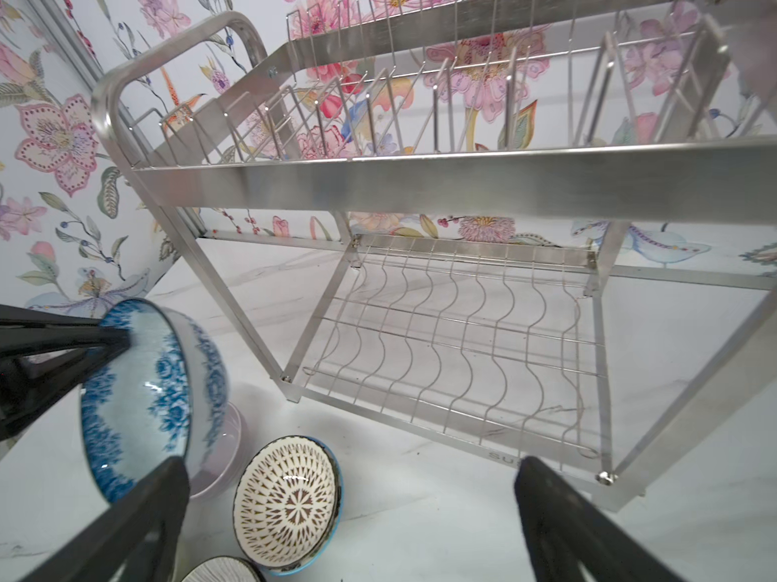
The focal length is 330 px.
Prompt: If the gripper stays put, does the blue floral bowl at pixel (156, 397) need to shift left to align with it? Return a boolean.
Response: False

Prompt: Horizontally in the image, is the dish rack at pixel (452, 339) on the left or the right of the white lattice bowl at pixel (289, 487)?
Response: Right

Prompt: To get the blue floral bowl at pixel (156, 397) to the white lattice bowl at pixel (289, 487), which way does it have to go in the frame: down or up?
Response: Down

